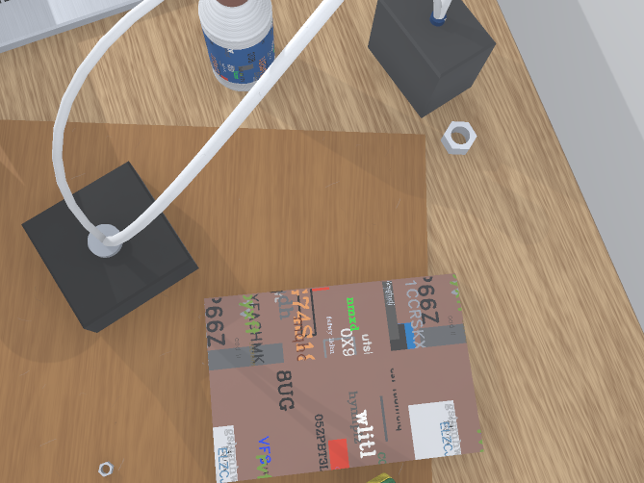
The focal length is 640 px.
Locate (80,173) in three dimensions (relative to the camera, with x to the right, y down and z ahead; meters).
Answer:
(-0.209, -0.059, 0.553)

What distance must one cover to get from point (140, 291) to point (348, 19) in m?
0.32

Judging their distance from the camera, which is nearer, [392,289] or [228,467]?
[228,467]

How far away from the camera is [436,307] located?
0.53m

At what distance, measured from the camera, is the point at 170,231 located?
50.5 cm

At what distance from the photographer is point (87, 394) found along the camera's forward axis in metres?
0.51

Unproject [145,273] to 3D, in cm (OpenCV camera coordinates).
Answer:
(-13.7, 2.5, 49.6)

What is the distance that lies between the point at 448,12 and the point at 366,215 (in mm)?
177

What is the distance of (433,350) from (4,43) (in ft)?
1.51

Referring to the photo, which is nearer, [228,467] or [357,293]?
[228,467]

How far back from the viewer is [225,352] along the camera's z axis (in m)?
0.51

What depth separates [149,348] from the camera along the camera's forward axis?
52.2 cm

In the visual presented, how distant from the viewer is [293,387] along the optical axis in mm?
508

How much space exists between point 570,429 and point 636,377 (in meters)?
0.07

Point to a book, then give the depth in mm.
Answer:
(339,377), 512 mm

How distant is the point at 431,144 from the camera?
0.58m

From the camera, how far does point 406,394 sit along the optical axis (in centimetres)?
51.1

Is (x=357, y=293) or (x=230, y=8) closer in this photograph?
(x=230, y=8)

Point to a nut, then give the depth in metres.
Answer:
(462, 130), 0.573 metres
